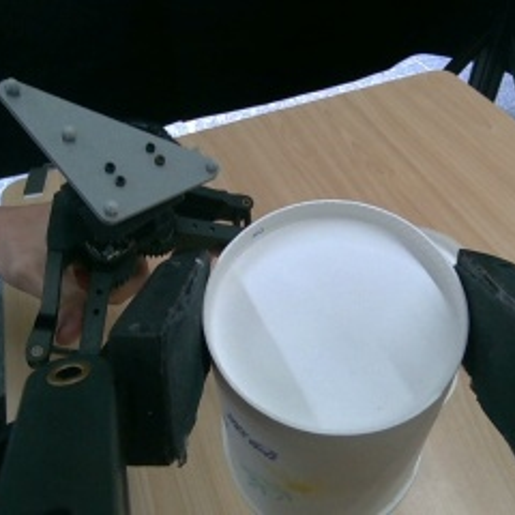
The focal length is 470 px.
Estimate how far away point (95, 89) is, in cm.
120.2
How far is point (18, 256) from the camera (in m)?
0.27
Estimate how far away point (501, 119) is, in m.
0.57
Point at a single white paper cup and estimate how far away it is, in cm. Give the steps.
Location: (333, 322)
Edge pixels: (213, 357), (462, 357)
Size in pixels = 462 − 213 = 249 px
Physical size ≈ 4.3 cm
Distance from the camera = focal length × physical size / size in pixels = 470 × 4.3 / 249 = 8.1 cm
